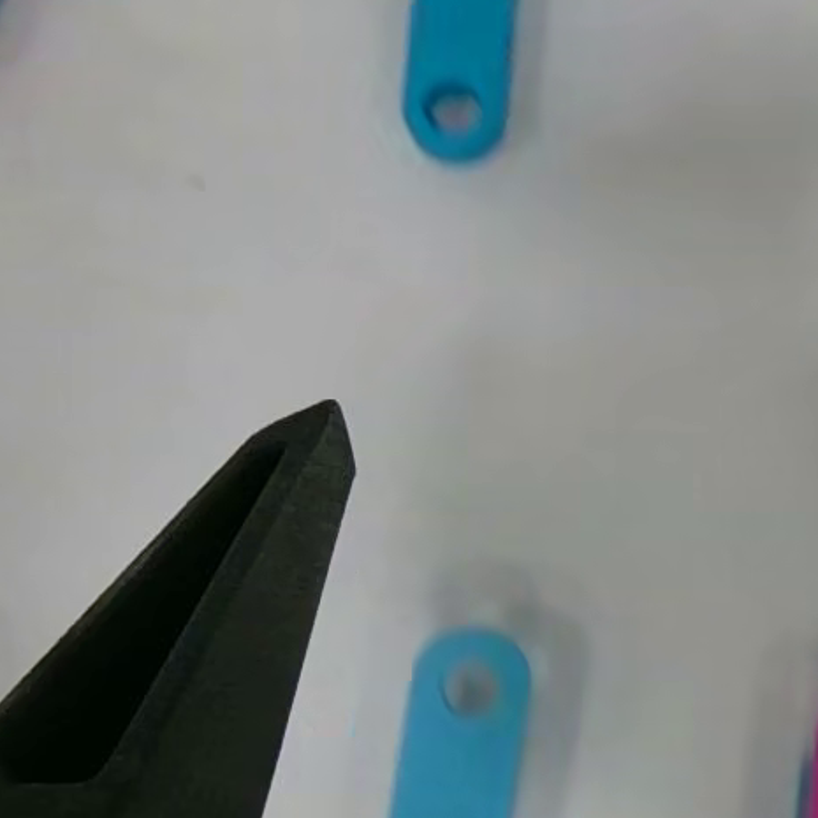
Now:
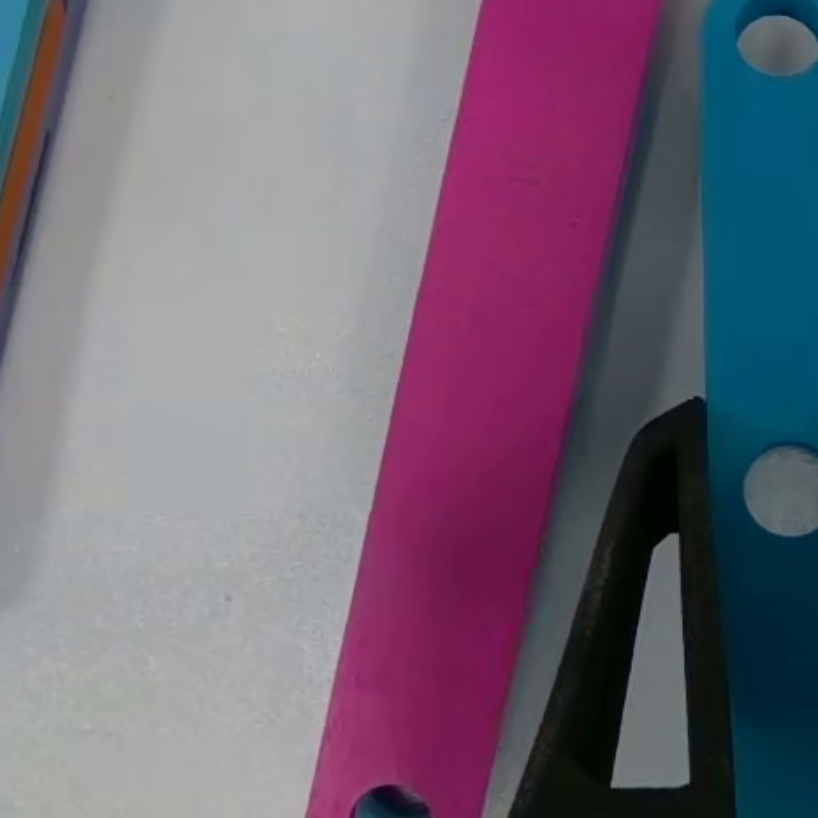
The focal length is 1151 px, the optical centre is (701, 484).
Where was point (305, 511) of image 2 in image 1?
out of view
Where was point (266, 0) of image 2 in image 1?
out of view
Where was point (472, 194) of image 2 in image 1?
out of view
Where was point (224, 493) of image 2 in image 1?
out of view
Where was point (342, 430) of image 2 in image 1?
out of view
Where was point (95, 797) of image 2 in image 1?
out of view
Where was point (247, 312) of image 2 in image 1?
out of view
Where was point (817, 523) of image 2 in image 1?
out of view
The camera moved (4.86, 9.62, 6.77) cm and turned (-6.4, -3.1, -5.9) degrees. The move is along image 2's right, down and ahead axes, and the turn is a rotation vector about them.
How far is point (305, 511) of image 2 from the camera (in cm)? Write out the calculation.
Same point in image 1: out of view, so can't triangulate
Depth by eye ≈ 14.3 cm
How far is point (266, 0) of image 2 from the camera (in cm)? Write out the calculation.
Same point in image 1: out of view, so can't triangulate
Depth by eye ≈ 14.2 cm
